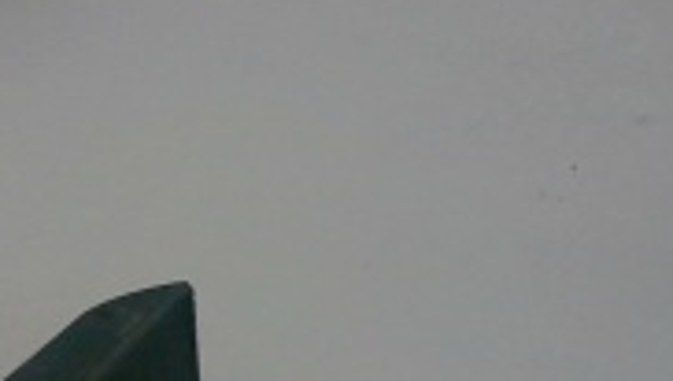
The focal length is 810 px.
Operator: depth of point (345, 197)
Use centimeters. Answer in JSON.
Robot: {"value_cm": 25.5}
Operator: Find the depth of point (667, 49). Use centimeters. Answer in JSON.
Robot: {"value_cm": 29.3}
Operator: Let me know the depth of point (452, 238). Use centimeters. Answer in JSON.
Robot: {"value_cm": 23.6}
